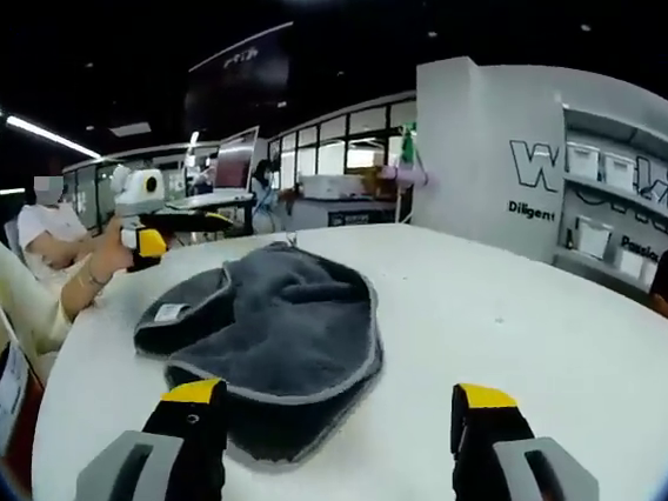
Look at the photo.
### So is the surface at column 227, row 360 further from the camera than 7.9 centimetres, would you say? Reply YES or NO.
YES

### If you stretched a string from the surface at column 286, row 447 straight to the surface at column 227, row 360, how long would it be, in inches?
3.2 inches

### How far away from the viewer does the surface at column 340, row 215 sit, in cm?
249.7 centimetres

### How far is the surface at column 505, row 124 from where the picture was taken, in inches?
73.5 inches

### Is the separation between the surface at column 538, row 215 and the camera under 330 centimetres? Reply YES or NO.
YES

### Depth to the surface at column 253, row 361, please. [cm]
17.1 centimetres

